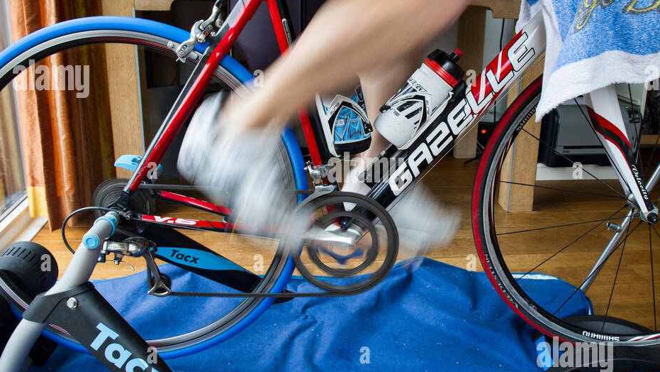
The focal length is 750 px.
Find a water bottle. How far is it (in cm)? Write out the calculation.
Pixel: (420, 97)
Edges: (386, 138), (458, 50)
Apparent size = sqrt((458 - 386)**2 + (138 - 50)**2) = 114 px
Actual size ~ 20.4 cm
Depth = focal length * actual size / apparent size = 750 * 20.4 / 114 = 134.2 cm
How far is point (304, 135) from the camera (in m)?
1.417
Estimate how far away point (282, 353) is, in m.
1.523
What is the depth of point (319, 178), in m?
1.393
